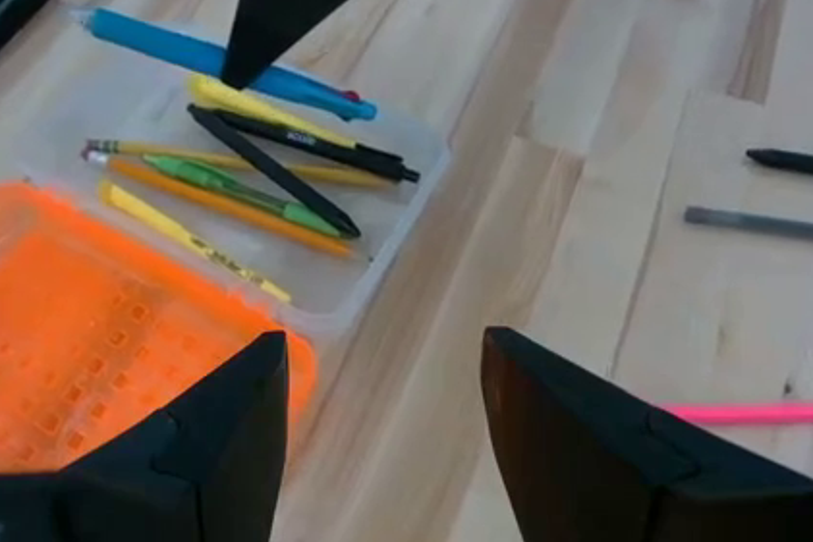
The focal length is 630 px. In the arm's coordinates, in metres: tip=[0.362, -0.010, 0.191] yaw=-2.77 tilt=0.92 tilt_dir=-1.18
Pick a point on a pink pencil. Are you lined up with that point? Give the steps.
Pink pencil: pixel (744, 415)
Where the gripper would land, going straight down: (371, 533)
Offset right in the image ≈ 0.172 m
Offset up in the image ≈ 0.048 m
Image right, in the arm's axes = (cos(yaw), sin(yaw)) = (cos(-2.77), sin(-2.77)) = (-0.932, -0.363)
Image up, in the arm's axes = (-sin(yaw), cos(yaw)) = (0.363, -0.932)
Move = offset right · image right + offset up · image up = 0.172 · (-0.932, -0.363) + 0.048 · (0.363, -0.932) = (-0.143, -0.107) m
Goal = tip + move = (0.362, -0.010) + (-0.143, -0.107) = (0.219, -0.117) m
Length of the move = √((-0.143)² + (-0.107)²) = 0.179 m
Lined up (within 0.02 m)? 0.179 ≥ 0.02, so no
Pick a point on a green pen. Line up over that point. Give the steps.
Green pen: pixel (182, 168)
Where the gripper would land, going straight down: (371, 533)
Offset right in the image ≈ -0.105 m
Offset up in the image ≈ 0.194 m
Image right, in the arm's axes = (cos(yaw), sin(yaw)) = (cos(-2.77), sin(-2.77)) = (-0.932, -0.363)
Image up, in the arm's axes = (-sin(yaw), cos(yaw)) = (0.363, -0.932)
Move = offset right · image right + offset up · image up = -0.105 · (-0.932, -0.363) + 0.194 · (0.363, -0.932) = (0.168, -0.143) m
Goal = tip + move = (0.362, -0.010) + (0.168, -0.143) = (0.530, -0.153) m
Length of the move = √(0.168² + (-0.143)²) = 0.221 m
Lined up before moving (within 0.02 m)? 0.221 ≥ 0.02, so no
